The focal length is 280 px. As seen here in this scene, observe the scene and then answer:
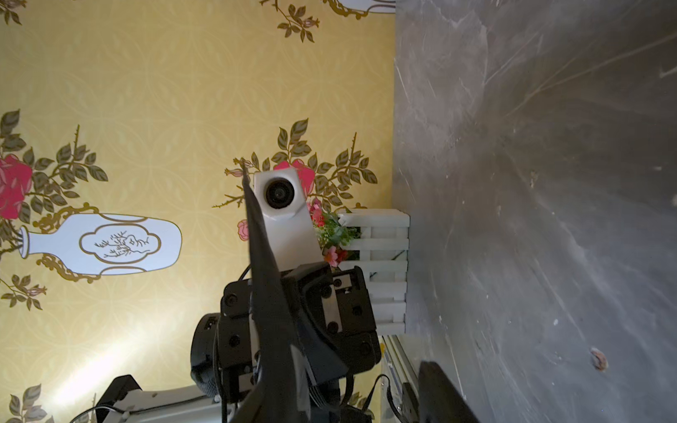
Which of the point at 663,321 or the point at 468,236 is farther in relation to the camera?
the point at 468,236

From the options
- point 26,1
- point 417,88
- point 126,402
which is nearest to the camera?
point 126,402

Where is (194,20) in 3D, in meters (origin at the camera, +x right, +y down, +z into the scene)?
(-0.307, -0.382, 0.624)

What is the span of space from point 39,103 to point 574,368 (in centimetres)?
93.2

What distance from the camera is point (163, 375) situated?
665 mm

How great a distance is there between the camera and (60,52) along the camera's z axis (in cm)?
61.2

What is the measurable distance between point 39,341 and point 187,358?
31.4 cm

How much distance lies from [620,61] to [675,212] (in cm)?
7.3

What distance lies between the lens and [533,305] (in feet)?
0.611

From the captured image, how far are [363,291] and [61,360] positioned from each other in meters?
0.821

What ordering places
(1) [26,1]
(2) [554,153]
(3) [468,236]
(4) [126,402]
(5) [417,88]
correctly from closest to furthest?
(2) [554,153]
(3) [468,236]
(4) [126,402]
(5) [417,88]
(1) [26,1]

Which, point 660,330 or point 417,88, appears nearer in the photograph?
point 660,330

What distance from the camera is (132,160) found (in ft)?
2.077

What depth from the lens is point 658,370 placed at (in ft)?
0.374

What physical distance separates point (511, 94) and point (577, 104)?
63 millimetres

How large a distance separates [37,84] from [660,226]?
3.094 feet

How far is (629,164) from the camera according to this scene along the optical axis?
12.8cm

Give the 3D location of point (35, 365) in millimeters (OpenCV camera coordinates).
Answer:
(-671, 318, 648)

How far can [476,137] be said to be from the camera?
26.2 centimetres

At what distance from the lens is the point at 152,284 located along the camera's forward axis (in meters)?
0.651

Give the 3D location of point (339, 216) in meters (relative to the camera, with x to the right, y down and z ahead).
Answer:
(0.004, 0.008, 0.470)

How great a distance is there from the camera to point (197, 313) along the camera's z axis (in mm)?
659

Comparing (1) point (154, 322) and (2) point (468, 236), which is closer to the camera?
(2) point (468, 236)
